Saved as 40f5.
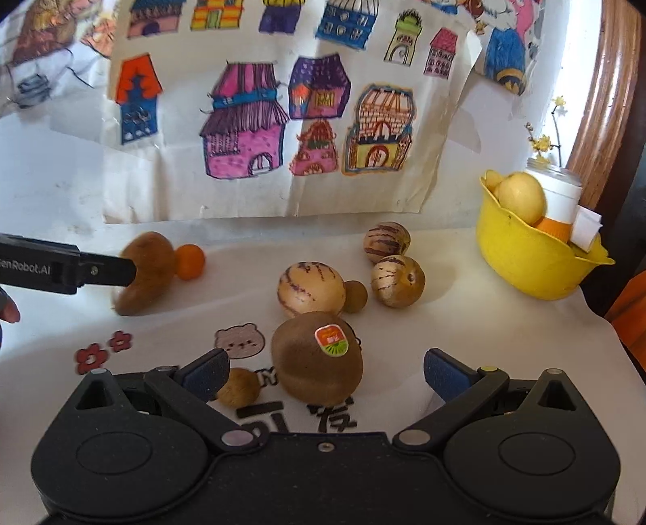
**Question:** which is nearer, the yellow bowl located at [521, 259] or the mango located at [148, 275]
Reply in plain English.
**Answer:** The mango is closer.

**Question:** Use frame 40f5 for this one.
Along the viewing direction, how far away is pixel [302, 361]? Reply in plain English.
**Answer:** Its depth is about 171 mm.

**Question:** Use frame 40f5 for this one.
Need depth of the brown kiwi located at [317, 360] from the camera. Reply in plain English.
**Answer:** Roughly 169 mm.

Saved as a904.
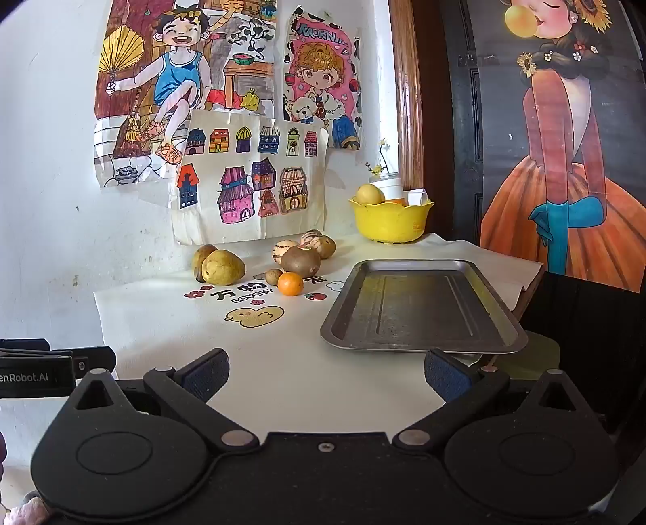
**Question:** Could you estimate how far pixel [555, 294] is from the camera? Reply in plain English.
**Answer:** Roughly 737 mm.

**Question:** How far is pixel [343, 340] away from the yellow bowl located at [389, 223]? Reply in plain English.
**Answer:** 421 mm or so.

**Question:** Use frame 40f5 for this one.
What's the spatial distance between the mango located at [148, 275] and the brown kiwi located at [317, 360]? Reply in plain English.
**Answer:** The distance is about 146 mm.

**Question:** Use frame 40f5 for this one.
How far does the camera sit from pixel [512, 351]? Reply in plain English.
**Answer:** Depth: 251 mm.

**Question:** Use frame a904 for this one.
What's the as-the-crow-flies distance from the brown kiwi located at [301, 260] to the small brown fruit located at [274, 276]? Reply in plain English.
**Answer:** Approximately 49 mm.

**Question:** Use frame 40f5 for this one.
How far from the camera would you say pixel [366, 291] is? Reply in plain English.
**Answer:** Estimated at 260 mm.

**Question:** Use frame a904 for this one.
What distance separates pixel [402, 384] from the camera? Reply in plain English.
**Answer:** Maybe 225 mm.

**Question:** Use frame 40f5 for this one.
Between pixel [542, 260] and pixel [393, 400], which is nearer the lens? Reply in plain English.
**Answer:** It looks like pixel [393, 400] is nearer.

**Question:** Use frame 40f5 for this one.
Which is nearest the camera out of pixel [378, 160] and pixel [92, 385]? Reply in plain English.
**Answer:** Pixel [92, 385] is in front.

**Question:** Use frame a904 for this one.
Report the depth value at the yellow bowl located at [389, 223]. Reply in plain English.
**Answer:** About 651 mm.

